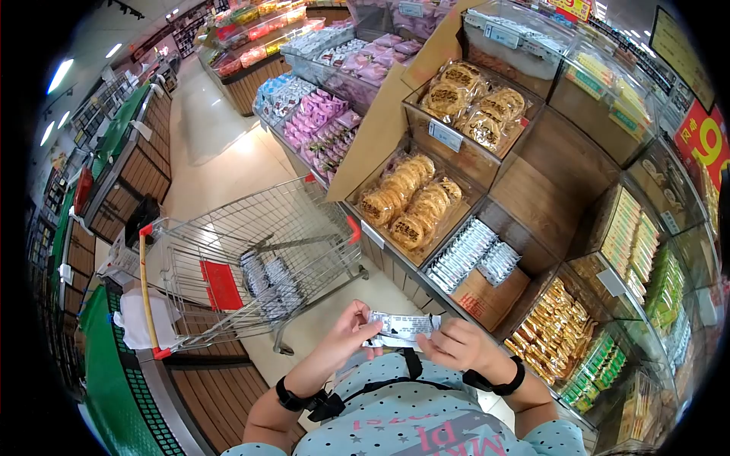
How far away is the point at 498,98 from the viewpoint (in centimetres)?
51.0

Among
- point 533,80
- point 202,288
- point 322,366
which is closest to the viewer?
point 322,366

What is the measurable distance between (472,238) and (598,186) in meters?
0.461

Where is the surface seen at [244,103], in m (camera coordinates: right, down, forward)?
(-1.556, -1.347, 2.069)

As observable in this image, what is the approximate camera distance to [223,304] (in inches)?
26.53

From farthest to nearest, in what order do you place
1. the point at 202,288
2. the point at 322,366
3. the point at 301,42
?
the point at 301,42 > the point at 202,288 > the point at 322,366

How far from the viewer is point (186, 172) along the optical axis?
186.1 centimetres

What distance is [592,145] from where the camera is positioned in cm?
44.0

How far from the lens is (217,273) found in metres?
0.741

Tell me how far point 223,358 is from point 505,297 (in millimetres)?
1317

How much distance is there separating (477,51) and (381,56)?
295 mm

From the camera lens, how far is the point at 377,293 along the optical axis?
1.357m

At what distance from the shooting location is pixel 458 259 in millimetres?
666

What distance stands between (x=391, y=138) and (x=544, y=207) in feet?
1.701

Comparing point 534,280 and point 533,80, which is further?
point 534,280

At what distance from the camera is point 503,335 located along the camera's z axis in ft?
1.691

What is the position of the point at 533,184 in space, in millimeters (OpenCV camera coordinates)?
(491, -119, 630)

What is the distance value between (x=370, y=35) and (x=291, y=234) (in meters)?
0.997

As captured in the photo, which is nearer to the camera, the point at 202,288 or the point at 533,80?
the point at 533,80

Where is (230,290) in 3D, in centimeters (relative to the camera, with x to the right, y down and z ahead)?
(-59.1, 27.2, 75.2)

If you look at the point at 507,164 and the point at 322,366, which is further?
the point at 507,164

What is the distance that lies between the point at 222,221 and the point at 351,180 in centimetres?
57.9

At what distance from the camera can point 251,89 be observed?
1.950m
